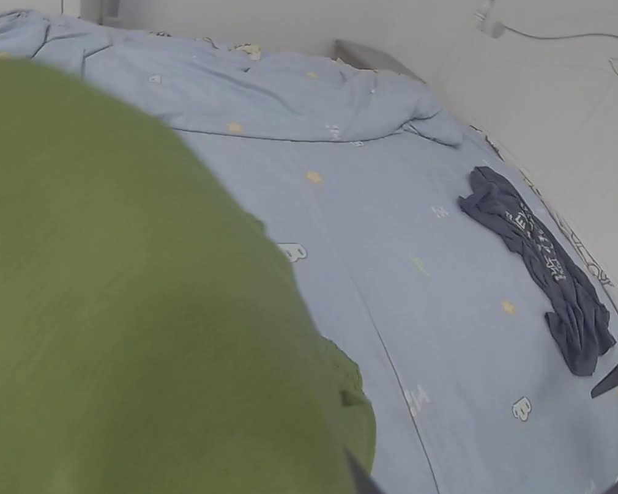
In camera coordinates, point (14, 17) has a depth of 37.7 cm.
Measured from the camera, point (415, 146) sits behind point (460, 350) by 41.9 cm.
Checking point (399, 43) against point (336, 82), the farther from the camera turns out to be point (399, 43).
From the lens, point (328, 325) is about 40.3 cm away.
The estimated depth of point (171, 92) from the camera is 51.6 cm.
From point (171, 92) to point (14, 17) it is 44.8 cm.
